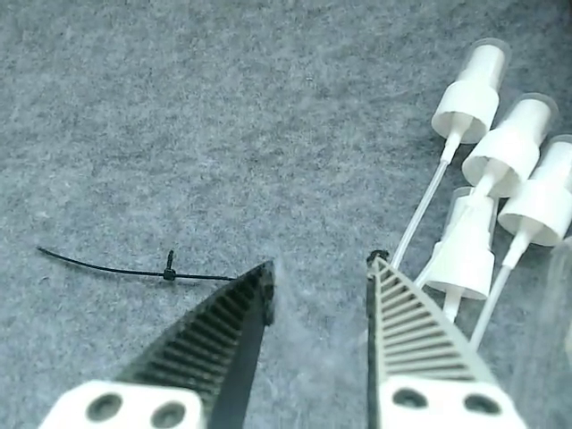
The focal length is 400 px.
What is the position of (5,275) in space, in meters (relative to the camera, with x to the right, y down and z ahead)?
(-0.145, 0.032, 0.208)

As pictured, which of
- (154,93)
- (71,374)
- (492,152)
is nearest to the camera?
(492,152)

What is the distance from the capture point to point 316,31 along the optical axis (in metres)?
0.21

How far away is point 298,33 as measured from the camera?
0.21 meters

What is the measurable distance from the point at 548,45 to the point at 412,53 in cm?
6.0

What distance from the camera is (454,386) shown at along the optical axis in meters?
0.07

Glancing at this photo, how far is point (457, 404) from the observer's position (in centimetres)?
6.9

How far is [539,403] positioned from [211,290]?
139mm

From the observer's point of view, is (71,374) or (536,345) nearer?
(536,345)

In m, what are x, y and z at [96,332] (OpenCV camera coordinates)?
(-0.089, 0.056, 0.191)

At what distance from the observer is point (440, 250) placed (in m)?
0.16

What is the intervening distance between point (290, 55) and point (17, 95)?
0.16 m

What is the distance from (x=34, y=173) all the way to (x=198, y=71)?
0.10 meters

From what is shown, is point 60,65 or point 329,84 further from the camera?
point 60,65

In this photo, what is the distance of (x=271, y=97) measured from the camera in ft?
0.67

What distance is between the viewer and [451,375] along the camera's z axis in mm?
78

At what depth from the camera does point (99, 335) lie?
0.626 feet

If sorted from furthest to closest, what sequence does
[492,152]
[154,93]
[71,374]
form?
1. [154,93]
2. [71,374]
3. [492,152]

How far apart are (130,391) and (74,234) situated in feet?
0.51

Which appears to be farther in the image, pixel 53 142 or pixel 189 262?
pixel 53 142

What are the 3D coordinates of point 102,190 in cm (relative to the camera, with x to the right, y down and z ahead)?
(-9.5, -1.2, 20.9)

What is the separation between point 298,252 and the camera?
18.2 cm
